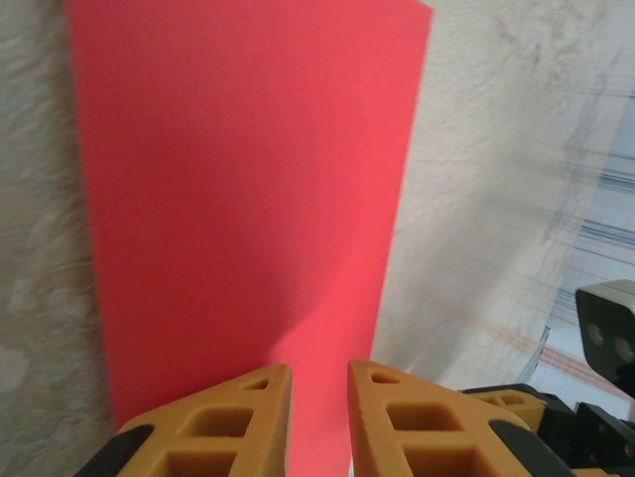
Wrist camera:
1. I'm trying to figure out if point column 368, row 200 or point column 97, row 444 is closer to the camera. Which?
point column 97, row 444
2. How far does the camera sit from point column 583, row 272? No need to be exact. Write numbers in words.
fifty-five centimetres
3. Point column 61, row 303: more than 10 centimetres from the lens or not?
no
4. Give the depth of point column 614, row 37 relative to the camera. No need to be exact. Write numbers in words.
twenty-nine centimetres
5. Looking at this photo, what's the depth of point column 56, row 323? No need to be exact. Write numbers in words.
six centimetres
